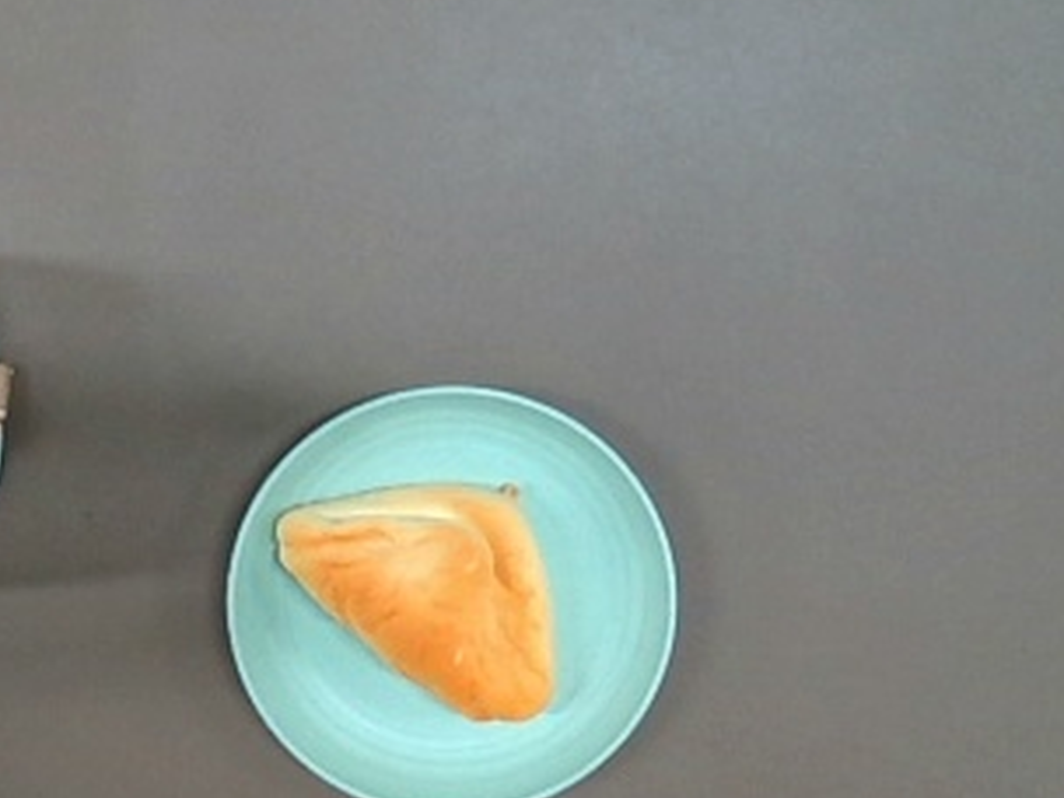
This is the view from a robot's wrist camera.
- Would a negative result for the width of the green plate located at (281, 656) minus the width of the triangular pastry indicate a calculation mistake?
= yes
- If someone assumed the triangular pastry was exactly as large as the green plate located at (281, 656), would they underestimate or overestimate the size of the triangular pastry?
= overestimate
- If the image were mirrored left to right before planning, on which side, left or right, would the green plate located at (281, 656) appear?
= right
